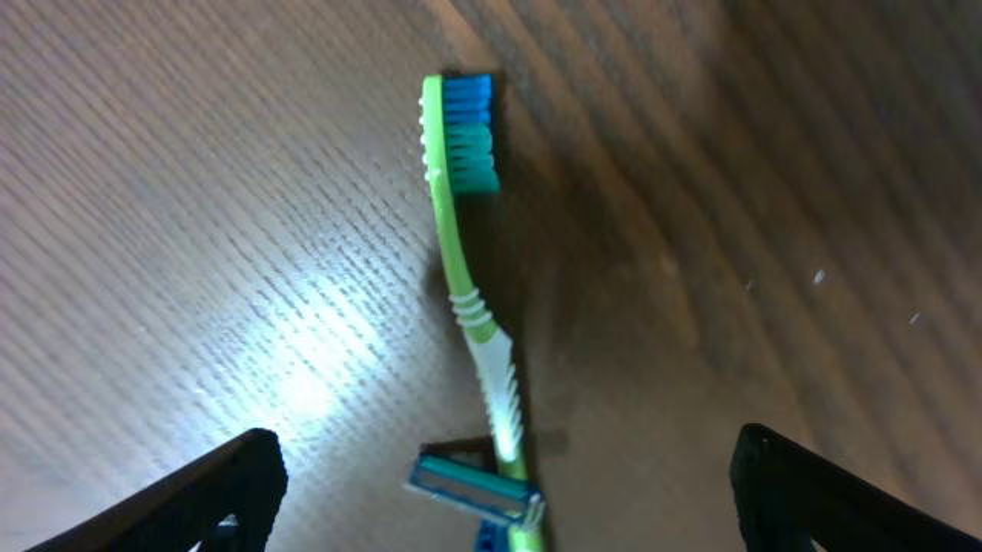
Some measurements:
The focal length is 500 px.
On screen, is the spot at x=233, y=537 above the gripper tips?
No.
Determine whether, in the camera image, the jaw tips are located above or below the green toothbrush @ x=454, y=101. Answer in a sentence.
In the camera image, the jaw tips are below the green toothbrush @ x=454, y=101.
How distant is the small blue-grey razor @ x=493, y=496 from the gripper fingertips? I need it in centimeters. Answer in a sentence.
The distance separating the small blue-grey razor @ x=493, y=496 from the fingertips is 5.3 centimeters.
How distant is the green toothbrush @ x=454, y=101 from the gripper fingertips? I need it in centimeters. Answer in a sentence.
The distance separating the green toothbrush @ x=454, y=101 from the fingertips is 8.5 centimeters.
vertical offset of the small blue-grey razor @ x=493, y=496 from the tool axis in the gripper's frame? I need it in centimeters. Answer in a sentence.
For the arm to point straight at the small blue-grey razor @ x=493, y=496, its up/down shift in the gripper's frame is 4.5 centimeters down.
